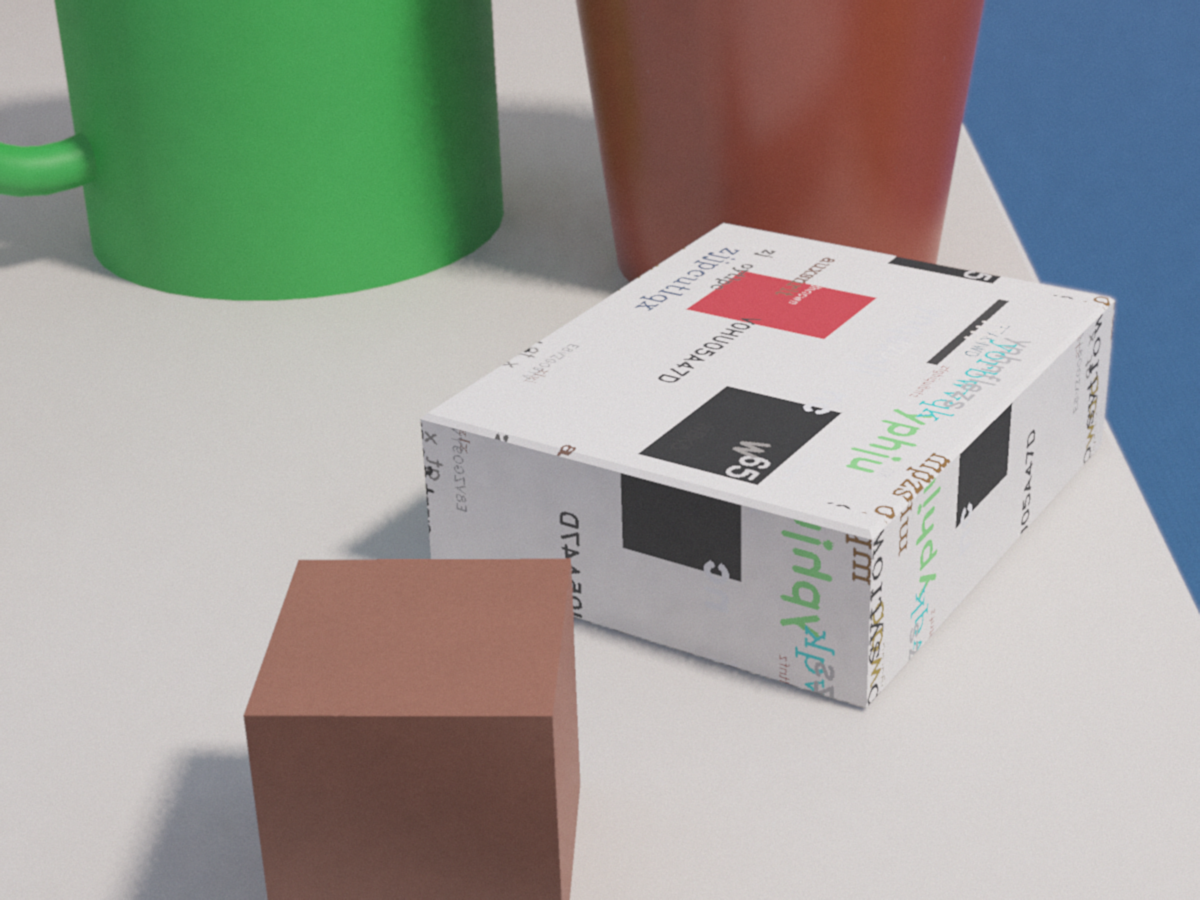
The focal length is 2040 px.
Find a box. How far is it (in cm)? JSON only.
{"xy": [778, 450], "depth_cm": 27.6}
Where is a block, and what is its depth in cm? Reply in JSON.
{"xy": [418, 732], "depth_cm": 21.3}
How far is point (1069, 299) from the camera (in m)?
0.32
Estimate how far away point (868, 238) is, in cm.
37.7
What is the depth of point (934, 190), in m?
0.38
